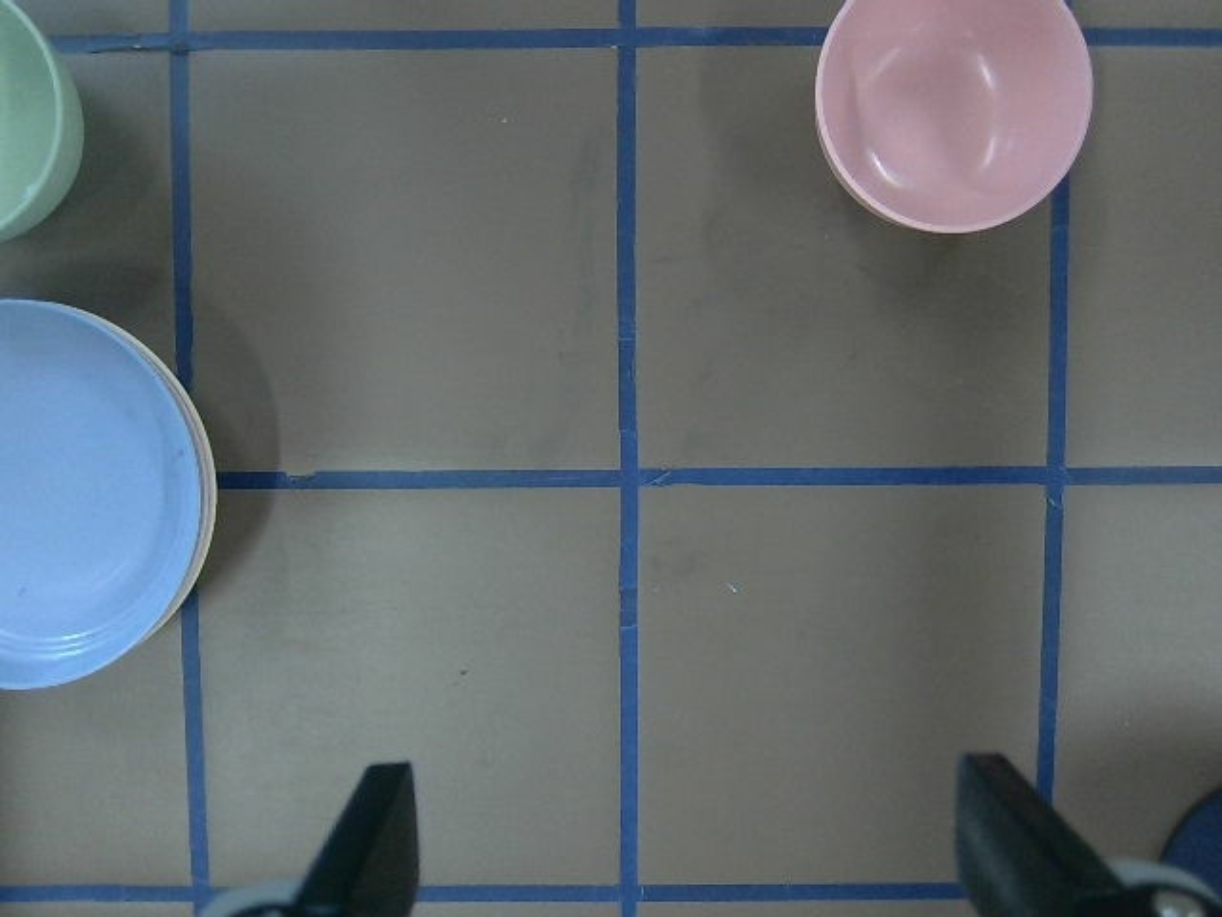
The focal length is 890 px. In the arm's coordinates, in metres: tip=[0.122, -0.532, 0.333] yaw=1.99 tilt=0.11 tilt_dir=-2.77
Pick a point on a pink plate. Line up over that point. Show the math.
Pink plate: pixel (951, 104)
Spot straight below the gripper: (636, 563)
Gap right in the image ≈ 0.176 m
Gap up in the image ≈ 0.246 m
Image right, in the arm's axes = (cos(yaw), sin(yaw)) = (cos(1.99), sin(1.99)) = (-0.407, 0.913)
Image up, in the arm's axes = (-sin(yaw), cos(yaw)) = (-0.913, -0.407)
Move = gap right × image right + gap up × image up = 0.176 × (-0.407, 0.913) + 0.246 × (-0.913, -0.407) = (-0.296, 0.061) m
Goal = tip + move = (0.122, -0.532) + (-0.296, 0.061) = (-0.174, -0.471) m
Length of the move = √((-0.296)² + 0.061²) = 0.302 m
Lined up already (within 0.02 m)? 0.302 ≥ 0.02, so no
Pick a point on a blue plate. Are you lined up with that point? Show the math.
Blue plate: pixel (104, 511)
Spot straight below the gripper: (636, 563)
Gap right in the image ≈ -0.291 m
Gap up in the image ≈ 0.038 m
Image right, in the arm's axes = (cos(yaw), sin(yaw)) = (cos(1.99), sin(1.99)) = (-0.407, 0.913)
Image up, in the arm's axes = (-sin(yaw), cos(yaw)) = (-0.913, -0.407)
Move = gap right × image right + gap up × image up = -0.291 × (-0.407, 0.913) + 0.038 × (-0.913, -0.407) = (0.084, -0.281) m
Goal = tip + move = (0.122, -0.532) + (0.084, -0.281) = (0.206, -0.813) m
Length of the move = √(0.084² + (-0.281)²) = 0.293 m
Lined up (within 0.02 m)? 0.293 ≥ 0.02, so no
